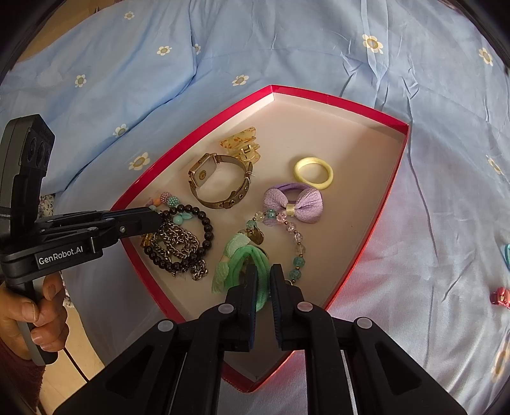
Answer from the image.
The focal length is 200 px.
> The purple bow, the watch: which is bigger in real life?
the watch
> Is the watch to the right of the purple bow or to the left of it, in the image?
left
